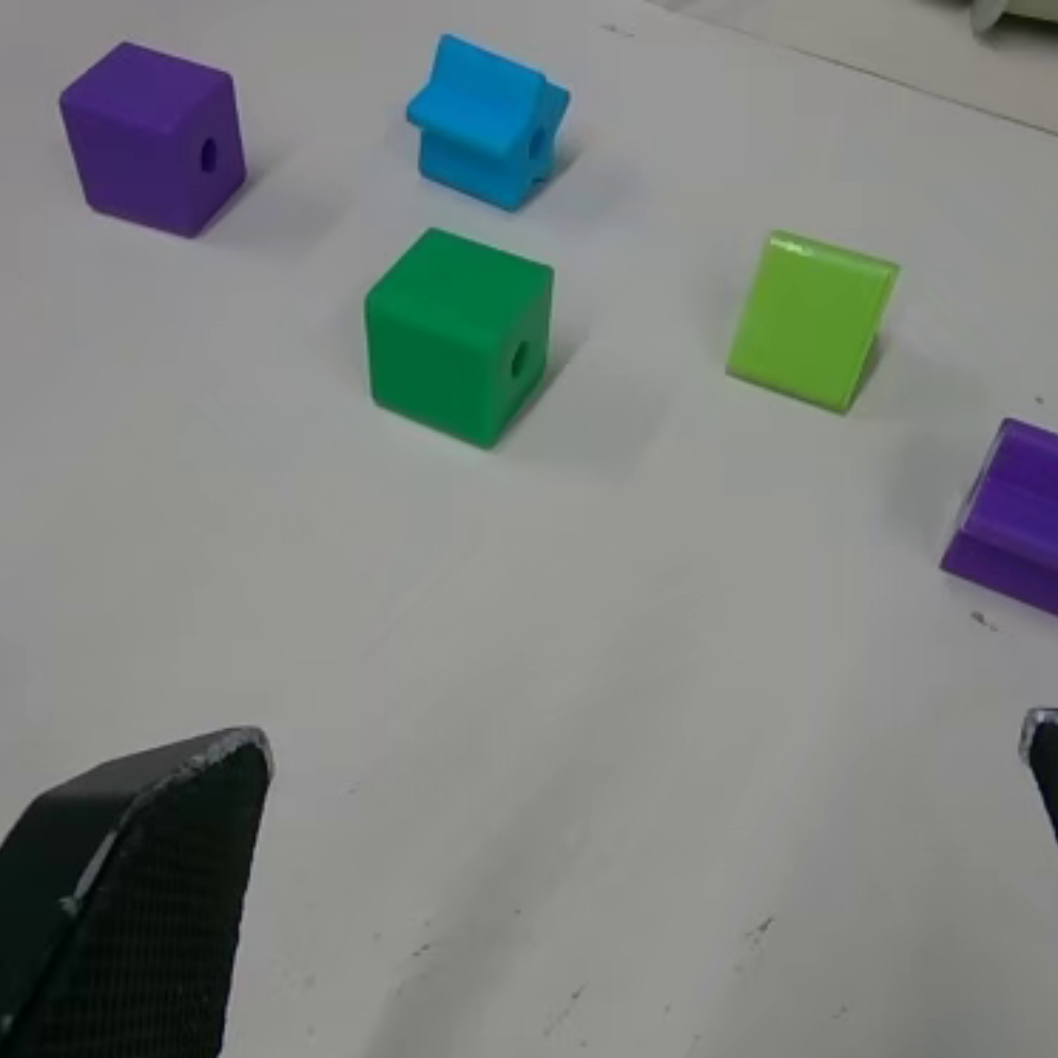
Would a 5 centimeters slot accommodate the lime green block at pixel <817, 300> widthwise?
Yes.

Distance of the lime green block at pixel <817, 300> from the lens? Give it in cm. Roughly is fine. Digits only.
25

